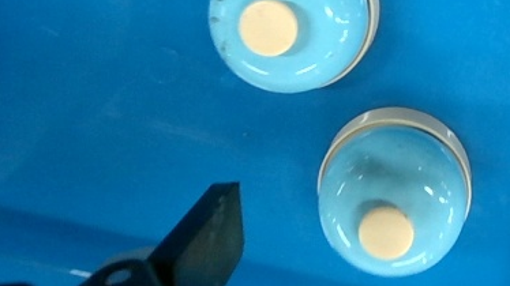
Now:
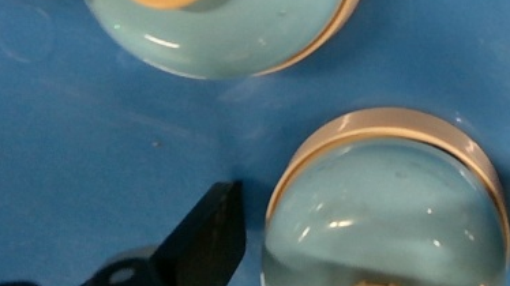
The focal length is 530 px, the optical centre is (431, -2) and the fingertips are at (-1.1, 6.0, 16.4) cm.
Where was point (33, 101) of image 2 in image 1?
[167, 108]
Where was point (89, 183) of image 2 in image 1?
[201, 160]
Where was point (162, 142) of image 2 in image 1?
[250, 132]
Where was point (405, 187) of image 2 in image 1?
[403, 153]
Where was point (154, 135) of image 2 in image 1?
[245, 128]
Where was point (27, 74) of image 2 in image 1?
[163, 91]
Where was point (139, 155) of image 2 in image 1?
[234, 142]
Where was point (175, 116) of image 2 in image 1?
[259, 115]
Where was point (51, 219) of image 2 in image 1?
[176, 185]
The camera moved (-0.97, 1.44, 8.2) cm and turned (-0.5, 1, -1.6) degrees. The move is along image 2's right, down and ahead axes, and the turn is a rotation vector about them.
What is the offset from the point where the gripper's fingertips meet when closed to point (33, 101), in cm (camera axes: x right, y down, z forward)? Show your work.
In image 1: (167, 108)
Lens distortion: small
Without the rotation = (167, 108) rotated by (0.5, -1, 1.6) degrees = (153, 97)
Parallax in x = 153 − 33 = 120 px
Pixels from centre = 153 − 431 = -278 px
Depth = (focal length × move right − pixels from centre × move ahead) / parallax = (530 × (-0.97) − (-278) × 8.2) / 120 = (-514.1 − (-2279.6)) / 120 = 1765.5 / 120 = 14.7 cm
Right of the camera ≈ -11.2 cm
Down from the camera ≈ 2.9 cm
Offset = (right, down, depth) − fingertips = (-11.2, 2.9, 14.7) − (-1.1, 6.0, 16.4) = (-10.1, -3.1, -1.7) cm
Is that point where the fingertips would close? no
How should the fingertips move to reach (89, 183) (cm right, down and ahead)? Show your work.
In image 1: (201, 160)
Lens distortion: small
Without the rotation = (201, 160) rotated by (0.5, -1, 1.6) degrees = (186, 150)
Parallax in x = 186 − 89 = 97 px
Pixels from centre = 186 − 431 = -245 px
Depth = (focal length × move right − pixels from centre × move ahead) / parallax = (530 × (-0.97) − (-245) × 8.2) / 97 = (-514.1 − (-2009)) / 97 = 1494.9 / 97 = 15.4 cm
Right of the camera = (x − centre x) × depth / focal length = (89 − 431) × 15.4 / 530 = -9.9 cm
Down from the camera = (y − centre y) × depth / focal length = (183 − (-2)) × 15.4 / 530 = 5.4 cm
Offset = (right, down, depth) − fingertips = (-9.9, 5.4, 15.4) − (-1.1, 6.0, 16.4) = (-8.8, -0.6, -1.0) cm
Is that point where the fingertips would close? no
